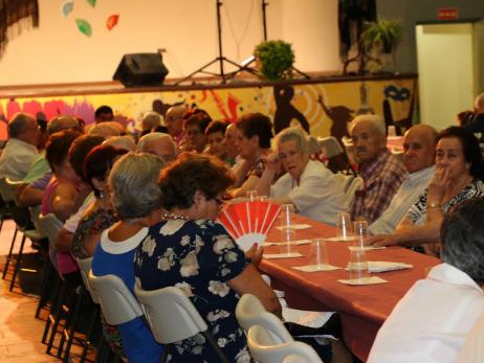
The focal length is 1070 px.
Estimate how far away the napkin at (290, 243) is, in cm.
550.0
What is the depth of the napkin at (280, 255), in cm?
506.8
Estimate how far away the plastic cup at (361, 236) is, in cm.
441.4
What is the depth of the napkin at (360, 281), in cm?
411.7
